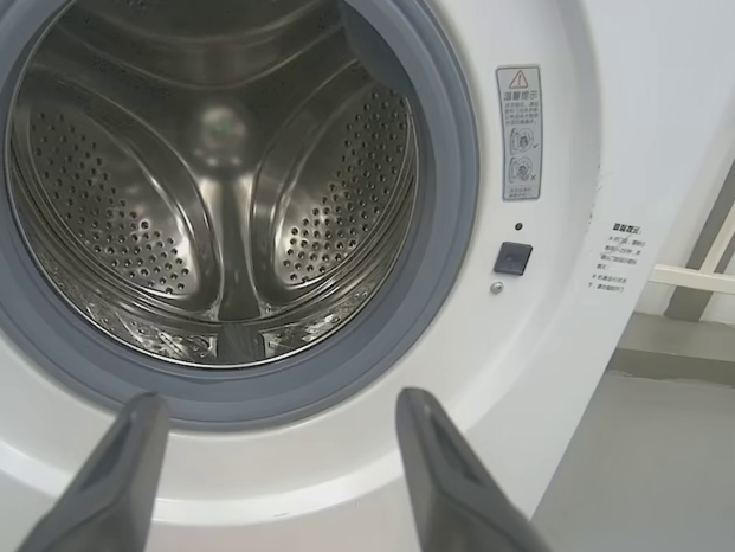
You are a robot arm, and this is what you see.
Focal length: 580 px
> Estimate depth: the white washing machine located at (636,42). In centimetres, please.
It's about 36.5 cm away.
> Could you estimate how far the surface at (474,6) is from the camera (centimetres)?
The depth is 35.5 cm.
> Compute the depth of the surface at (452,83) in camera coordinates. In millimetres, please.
366 mm.
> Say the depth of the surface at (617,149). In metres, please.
I'd estimate 0.387 m.
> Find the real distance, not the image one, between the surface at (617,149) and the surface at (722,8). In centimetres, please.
They're about 9.0 cm apart.
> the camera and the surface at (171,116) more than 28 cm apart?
Yes
